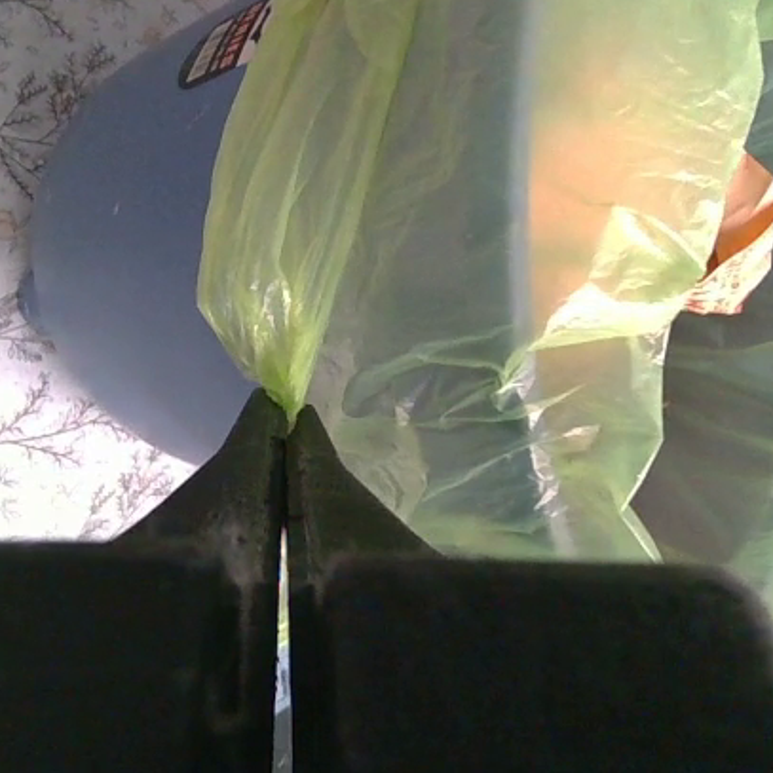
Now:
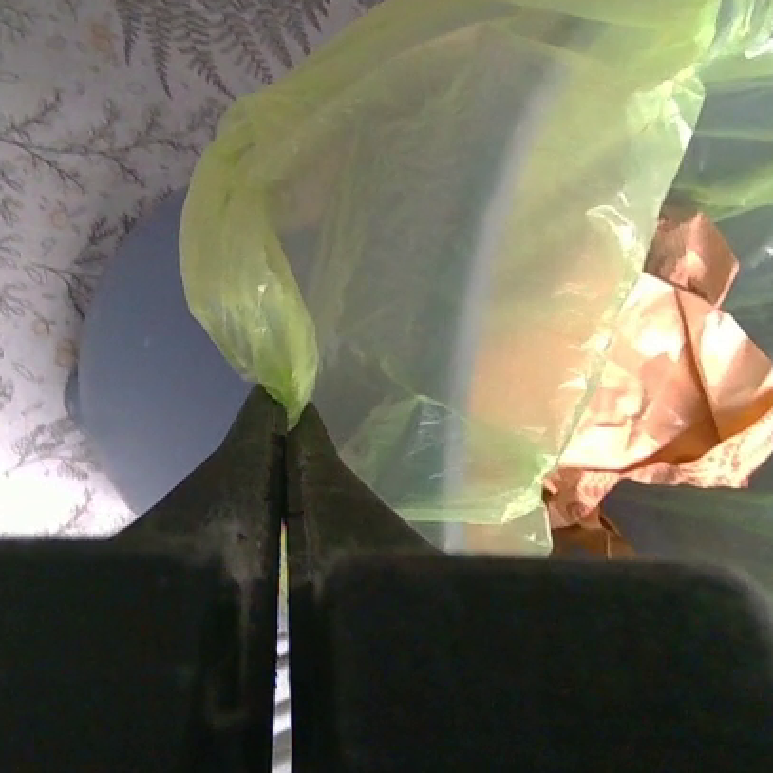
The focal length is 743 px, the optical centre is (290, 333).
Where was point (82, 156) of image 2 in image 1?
[0, 4]
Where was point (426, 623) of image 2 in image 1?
on the gripper
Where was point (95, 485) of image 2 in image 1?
[51, 367]
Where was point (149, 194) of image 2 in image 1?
[79, 49]
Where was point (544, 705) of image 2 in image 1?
on the gripper
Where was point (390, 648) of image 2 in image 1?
on the gripper
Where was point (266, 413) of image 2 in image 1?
on the gripper
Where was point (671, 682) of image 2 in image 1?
on the gripper
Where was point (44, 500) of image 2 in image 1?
out of view
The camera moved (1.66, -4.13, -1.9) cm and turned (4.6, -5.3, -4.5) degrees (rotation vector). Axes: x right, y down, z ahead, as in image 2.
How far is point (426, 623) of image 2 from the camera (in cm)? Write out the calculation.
Same point in image 1: it moves with the camera, so can't triangulate
Estimated depth ≈ 3.3 cm
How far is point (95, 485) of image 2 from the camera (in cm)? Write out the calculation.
Same point in image 1: (51, 367)
Lens distortion: small
With the camera's turn undone = (51, 367) rotated by (-4.6, 5.3, 4.5) degrees = (119, 410)
Parallax in y = 410 - 485 = -75 px
Pixels from centre = 410 - 333 = 77 px
Depth = (focal length × move down - pixels from centre × move ahead) / parallax = (743 × (-4.13) - 77 × (-1.9)) / (-75) = (-3068.59 - (-146.3)) / (-75) = -2922.29 / (-75) = 39.0 cm
